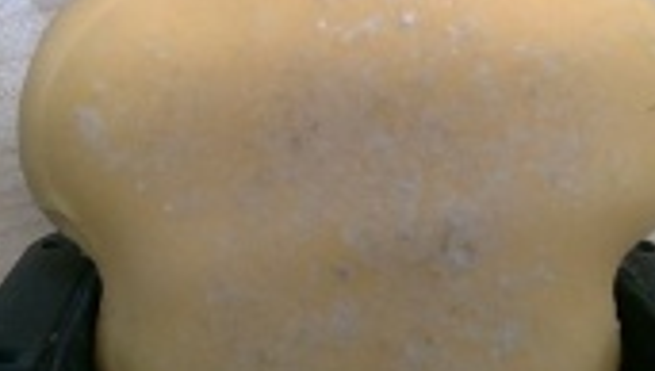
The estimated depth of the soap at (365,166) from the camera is 7.2 centimeters.
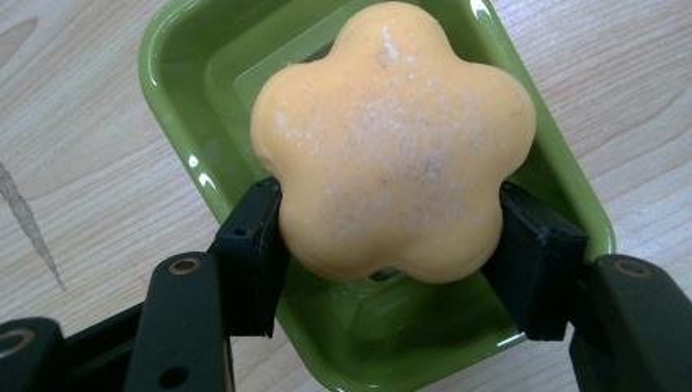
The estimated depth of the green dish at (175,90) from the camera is 10.1 centimeters.
